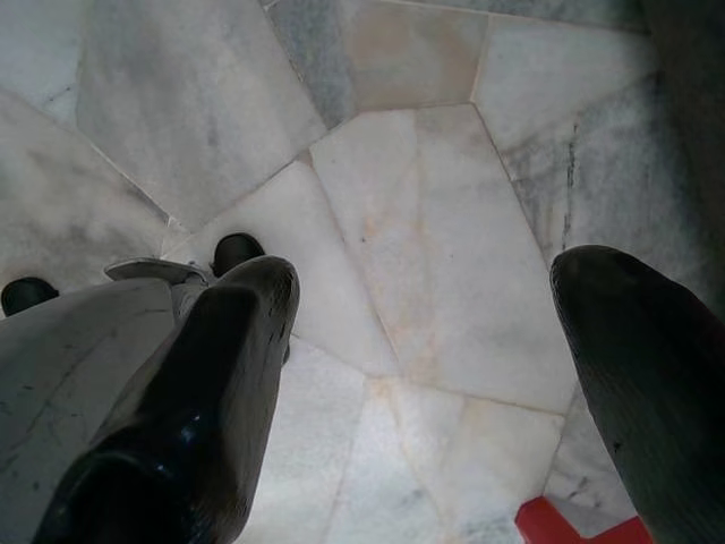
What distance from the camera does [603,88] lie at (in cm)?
64.3

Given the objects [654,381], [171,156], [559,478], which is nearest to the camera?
[654,381]

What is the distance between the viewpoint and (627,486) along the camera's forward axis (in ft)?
0.245

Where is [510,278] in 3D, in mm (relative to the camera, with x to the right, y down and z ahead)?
(212, 11, 667)

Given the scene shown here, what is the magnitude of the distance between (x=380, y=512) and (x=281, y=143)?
560 millimetres

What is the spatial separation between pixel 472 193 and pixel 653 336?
0.600m

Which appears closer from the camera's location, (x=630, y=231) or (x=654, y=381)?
(x=654, y=381)

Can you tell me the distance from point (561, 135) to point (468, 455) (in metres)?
0.488

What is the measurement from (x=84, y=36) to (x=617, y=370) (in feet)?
2.280

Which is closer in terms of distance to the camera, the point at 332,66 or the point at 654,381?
the point at 654,381

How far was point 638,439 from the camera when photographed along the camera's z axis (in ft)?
0.227

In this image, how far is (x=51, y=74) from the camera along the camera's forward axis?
0.567 metres

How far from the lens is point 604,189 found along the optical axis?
665mm

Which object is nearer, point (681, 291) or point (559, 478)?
point (681, 291)

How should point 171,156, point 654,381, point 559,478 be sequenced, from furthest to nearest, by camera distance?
point 559,478
point 171,156
point 654,381

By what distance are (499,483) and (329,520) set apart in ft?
0.874

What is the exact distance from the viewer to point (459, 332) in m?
0.670

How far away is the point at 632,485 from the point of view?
0.238 ft

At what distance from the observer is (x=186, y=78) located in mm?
584

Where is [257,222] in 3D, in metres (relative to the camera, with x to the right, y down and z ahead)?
(-0.142, -0.065, 0.618)

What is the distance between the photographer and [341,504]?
2.272 ft

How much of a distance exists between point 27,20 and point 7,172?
0.608 ft

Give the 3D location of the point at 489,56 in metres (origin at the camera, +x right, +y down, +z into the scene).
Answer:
(0.171, -0.291, 0.620)
